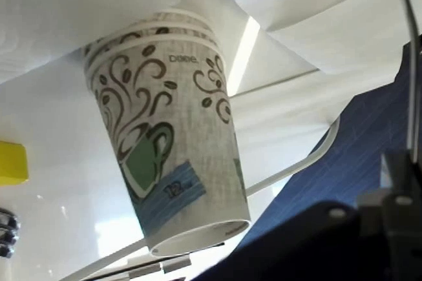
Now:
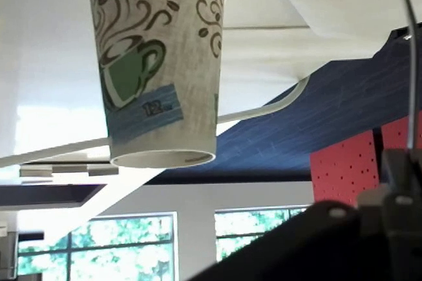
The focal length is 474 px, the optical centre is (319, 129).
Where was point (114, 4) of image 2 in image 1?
[117, 100]
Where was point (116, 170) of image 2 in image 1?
[188, 261]
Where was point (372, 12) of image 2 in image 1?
[374, 35]
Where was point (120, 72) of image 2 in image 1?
[136, 163]
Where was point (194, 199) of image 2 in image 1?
hidden
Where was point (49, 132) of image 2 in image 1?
[113, 240]
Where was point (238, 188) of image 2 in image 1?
hidden
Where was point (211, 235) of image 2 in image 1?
out of view
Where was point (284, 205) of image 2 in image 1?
hidden
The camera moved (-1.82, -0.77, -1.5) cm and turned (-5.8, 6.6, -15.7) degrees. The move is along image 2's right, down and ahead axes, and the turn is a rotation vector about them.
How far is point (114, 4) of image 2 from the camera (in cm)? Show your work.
In image 1: (117, 100)
Lens distortion: small
With the camera's turn undone = (117, 100) rotated by (5.8, -6.6, 15.7) degrees = (69, -17)
Shift in x = 69 − 114 = -45 px
Pixels from centre = 69 − 319 = -250 px
Depth = (focal length × move right − pixels from centre × move ahead) / shift = (474 × (-1.82) − (-250) × (-1.5)) / (-45) = (-862.68 − 375) / (-45) = -1237.68 / (-45) = 27.5 cm
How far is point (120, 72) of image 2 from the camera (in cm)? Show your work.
In image 1: (136, 163)
Lens distortion: small
With the camera's turn undone = (136, 163) rotated by (5.8, -6.6, 15.7) degrees = (74, 55)
Shift in x = 74 − 120 = -46 px
Pixels from centre = 74 − 319 = -245 px
Depth = (focal length × move right − pixels from centre × move ahead) / shift = (474 × (-1.82) − (-245) × (-1.5)) / (-46) = (-862.68 − 367.5) / (-46) = -1230.18 / (-46) = 26.7 cm
